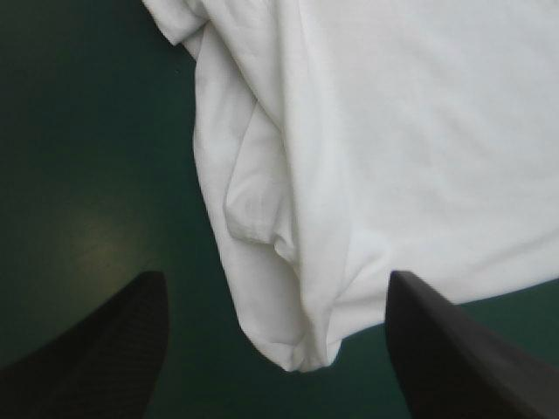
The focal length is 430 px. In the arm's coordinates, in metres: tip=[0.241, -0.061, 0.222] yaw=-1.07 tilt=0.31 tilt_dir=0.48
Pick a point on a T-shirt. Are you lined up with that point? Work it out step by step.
T-shirt: pixel (377, 135)
Going straight down, the gripper lands at: (277, 230)
Offset right in the image ≈ 0.063 m
Offset up in the image ≈ 0.054 m
Image right, in the arm's axes = (cos(yaw), sin(yaw)) = (cos(-1.07), sin(-1.07)) = (0.480, -0.877)
Image up, in the arm's axes = (-sin(yaw), cos(yaw)) = (0.877, 0.480)
Move = offset right * image right + offset up * image up = 0.063 * (0.480, -0.877) + 0.054 * (0.877, 0.480) = (0.078, -0.029) m
New position = tip + move = (0.241, -0.061) + (0.078, -0.029) = (0.319, -0.090) m
Length of the move = sqrt(0.078^2 + (-0.029)^2) = 0.083 m
Lined up (within 0.02 m)? 0.083 >= 0.02, so no
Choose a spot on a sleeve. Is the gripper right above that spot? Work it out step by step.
Sleeve: pixel (177, 22)
Going straight down, the gripper lands at: (277, 230)
Offset right in the image ≈ -0.055 m
Offset up in the image ≈ 0.124 m
Image right, in the arm's axes = (cos(yaw), sin(yaw)) = (cos(-1.07), sin(-1.07)) = (0.480, -0.877)
Image up, in the arm's axes = (-sin(yaw), cos(yaw)) = (0.877, 0.480)
Move = offset right * image right + offset up * image up = -0.055 * (0.480, -0.877) + 0.124 * (0.877, 0.480) = (0.082, 0.108) m
New position = tip + move = (0.241, -0.061) + (0.082, 0.108) = (0.323, 0.047) m
Length of the move = sqrt(0.082^2 + 0.108^2) = 0.136 m
Lined up (within 0.02 m)? 0.136 >= 0.02, so no
